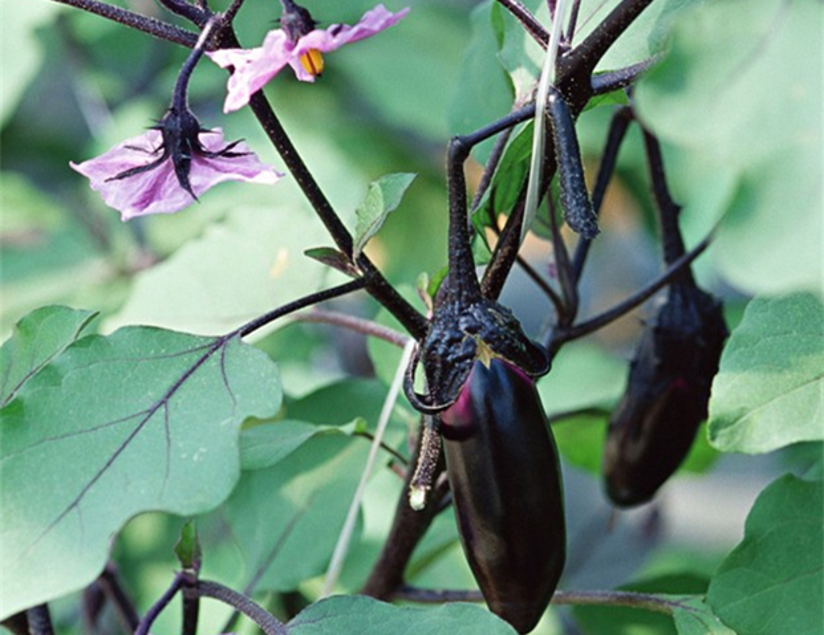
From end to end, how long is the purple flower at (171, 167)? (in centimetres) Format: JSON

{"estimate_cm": 5}

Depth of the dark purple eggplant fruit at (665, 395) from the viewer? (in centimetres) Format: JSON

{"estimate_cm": 75}

